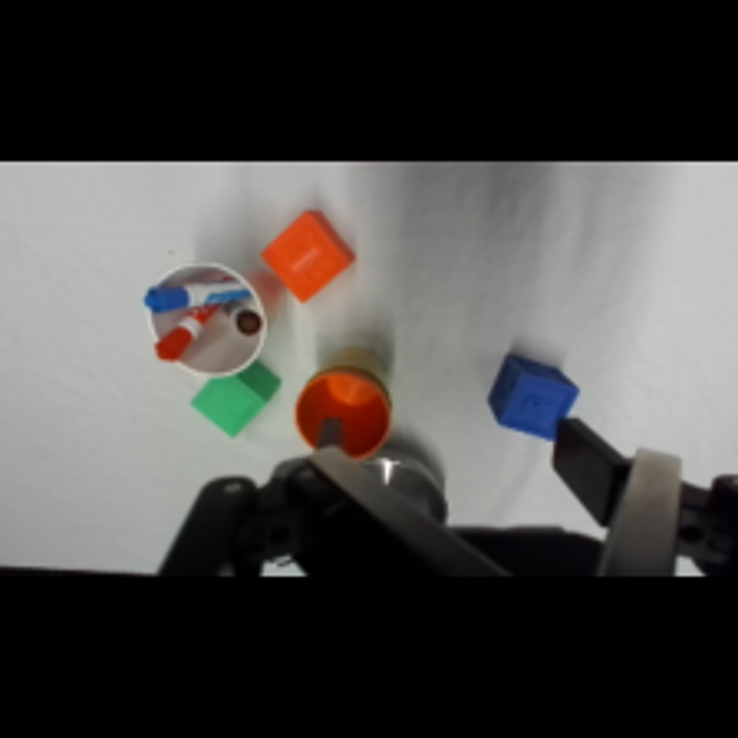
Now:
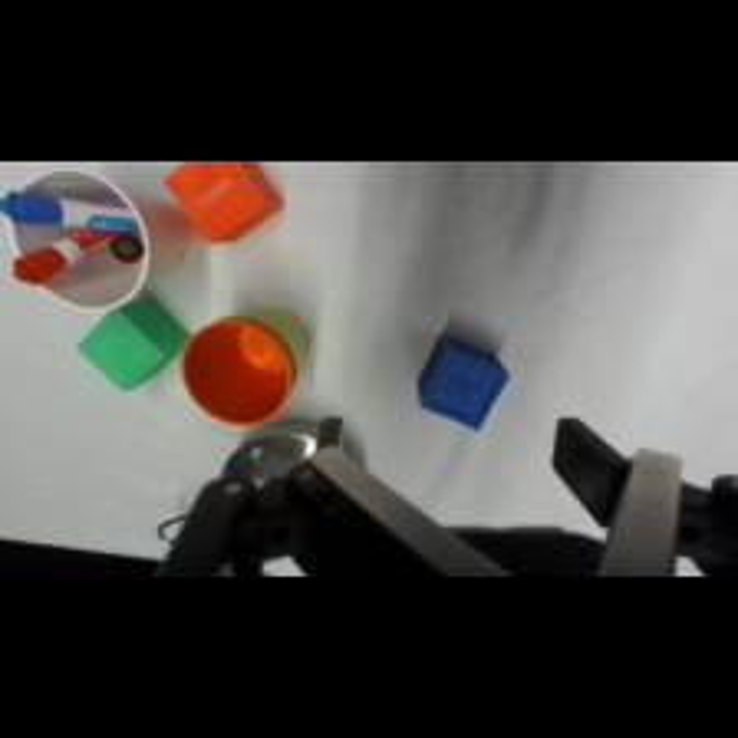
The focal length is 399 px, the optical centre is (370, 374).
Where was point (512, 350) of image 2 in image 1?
[573, 363]
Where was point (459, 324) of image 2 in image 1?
[523, 345]
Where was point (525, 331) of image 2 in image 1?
[586, 344]
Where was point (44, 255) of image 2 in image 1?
[175, 334]
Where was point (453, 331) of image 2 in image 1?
[517, 351]
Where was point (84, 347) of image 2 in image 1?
[197, 402]
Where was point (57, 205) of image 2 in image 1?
[184, 292]
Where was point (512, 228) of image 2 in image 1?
[566, 255]
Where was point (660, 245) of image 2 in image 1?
[709, 254]
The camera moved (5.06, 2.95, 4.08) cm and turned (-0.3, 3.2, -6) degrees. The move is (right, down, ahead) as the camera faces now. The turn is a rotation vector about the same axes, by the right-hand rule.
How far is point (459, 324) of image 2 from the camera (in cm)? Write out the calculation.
Match in image 1: (523, 345)
Lens distortion: small
With the camera's turn undone = (523, 345) rotated by (0.3, -3.2, 6) degrees = (500, 358)
Shift in x = 500 - 459 = 41 px
Pixels from centre = 500 - 370 = 130 px
Depth = (focal length * move right - pixels from centre * move ahead) / shift = (399 * 5.06 - 130 * 4.08) / 41 = (2018.94 - 530.4) / 41 = 1488.54 / 41 = 36.3 cm
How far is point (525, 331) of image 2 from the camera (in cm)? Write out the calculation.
Match in image 1: (586, 344)
Lens distortion: small
With the camera's turn undone = (586, 344) rotated by (0.3, -3.2, 6) degrees = (560, 364)
Shift in x = 560 - 525 = 35 px
Pixels from centre = 560 - 370 = 190 px
Depth = (focal length * move right - pixels from centre * move ahead) / shift = (399 * 5.06 - 190 * 4.08) / 35 = (2018.94 - 775.2) / 35 = 1243.74 / 35 = 35.5 cm
